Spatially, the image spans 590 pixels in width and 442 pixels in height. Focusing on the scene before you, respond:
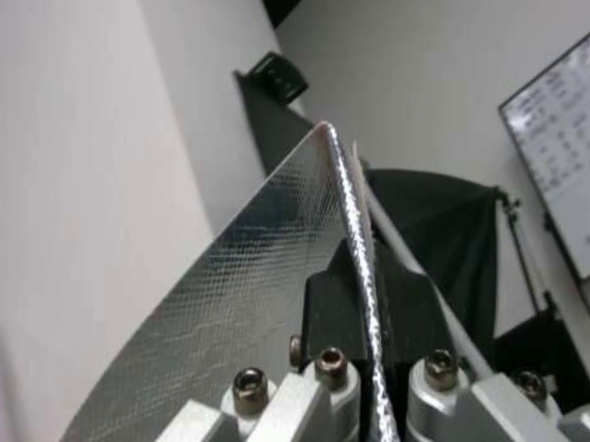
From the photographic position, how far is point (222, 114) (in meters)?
1.338

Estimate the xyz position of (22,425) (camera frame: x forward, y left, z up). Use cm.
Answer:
(139.1, 89.6, -50.9)

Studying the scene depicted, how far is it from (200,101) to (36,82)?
602 millimetres

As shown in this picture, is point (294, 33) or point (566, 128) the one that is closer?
point (566, 128)

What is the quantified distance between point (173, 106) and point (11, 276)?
0.803m

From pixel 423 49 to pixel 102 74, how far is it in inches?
86.73

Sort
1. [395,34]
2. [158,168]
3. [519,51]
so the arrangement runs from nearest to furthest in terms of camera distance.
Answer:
[158,168], [519,51], [395,34]

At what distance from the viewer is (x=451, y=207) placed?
1.277 meters

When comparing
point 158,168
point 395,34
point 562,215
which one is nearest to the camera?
point 158,168

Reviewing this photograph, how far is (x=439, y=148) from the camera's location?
2.735 metres

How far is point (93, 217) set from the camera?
1.272m

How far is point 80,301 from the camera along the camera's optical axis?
128.1 cm

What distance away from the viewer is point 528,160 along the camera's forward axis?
2.213 metres

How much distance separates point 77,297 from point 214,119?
0.581 meters

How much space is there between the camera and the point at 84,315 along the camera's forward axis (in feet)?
4.161

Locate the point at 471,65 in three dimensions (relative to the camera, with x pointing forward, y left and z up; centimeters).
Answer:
(266.0, -117.3, 77.0)

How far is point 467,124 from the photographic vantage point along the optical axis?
265.4 centimetres

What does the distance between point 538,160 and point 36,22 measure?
2.347 m

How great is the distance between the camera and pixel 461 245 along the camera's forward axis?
127.1 cm

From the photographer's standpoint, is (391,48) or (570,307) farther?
(391,48)

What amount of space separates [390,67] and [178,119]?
7.056 ft

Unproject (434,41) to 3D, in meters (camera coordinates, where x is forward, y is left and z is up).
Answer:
(2.789, -0.964, 0.924)
